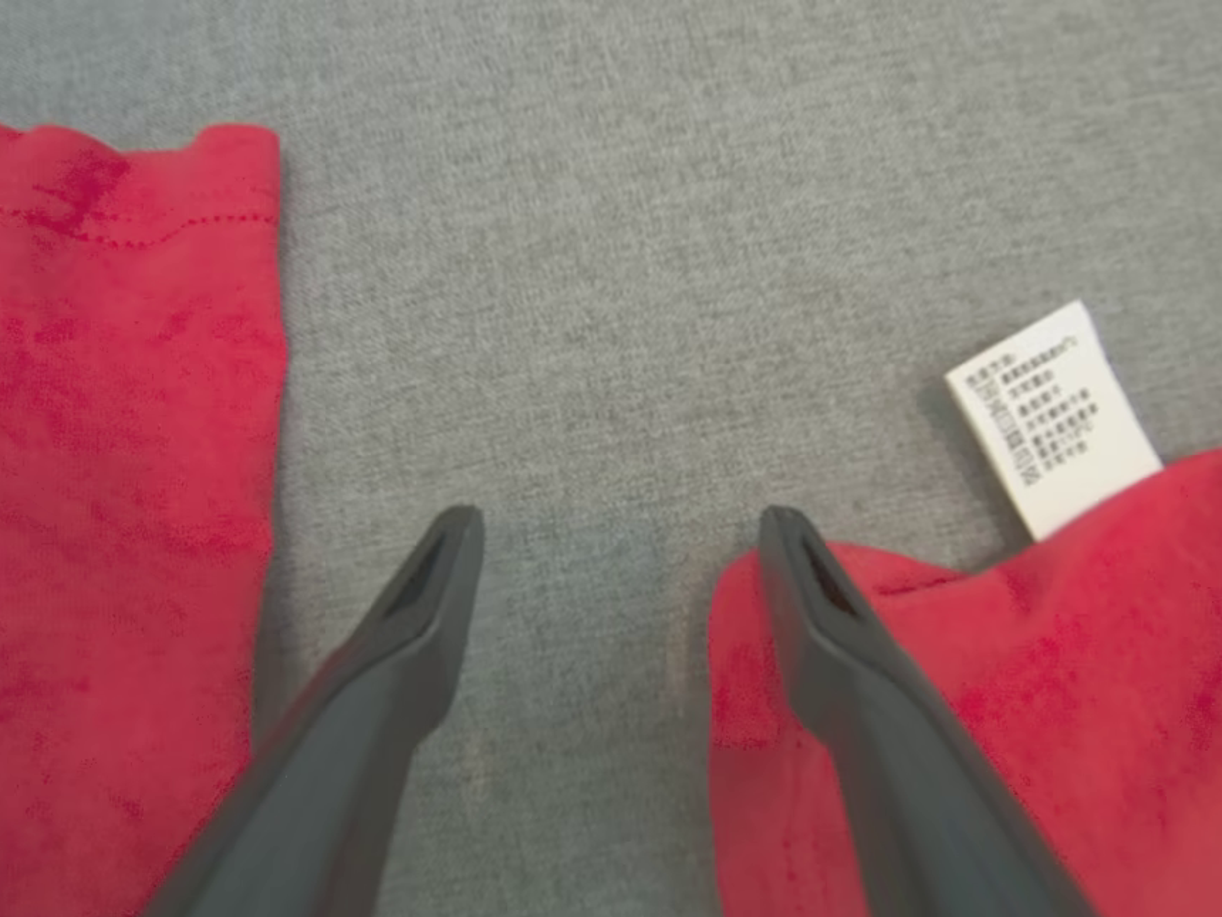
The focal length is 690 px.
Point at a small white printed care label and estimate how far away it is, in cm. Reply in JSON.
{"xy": [1053, 420], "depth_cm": 11.3}
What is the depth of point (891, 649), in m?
0.079
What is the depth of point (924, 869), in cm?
6.0
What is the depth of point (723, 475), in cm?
12.3
